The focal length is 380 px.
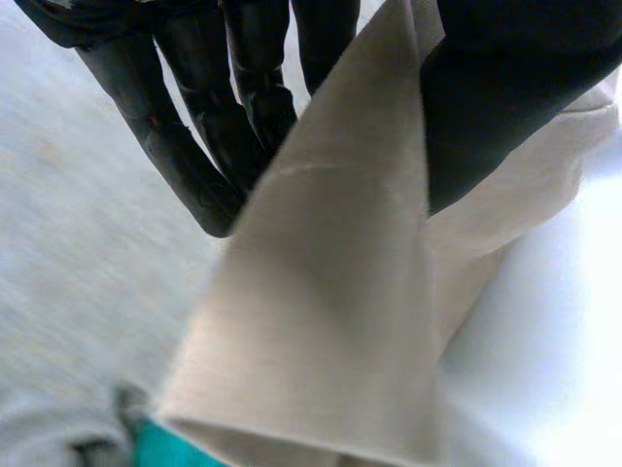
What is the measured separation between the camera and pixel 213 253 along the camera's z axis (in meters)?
0.656

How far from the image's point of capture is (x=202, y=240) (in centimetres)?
64.8
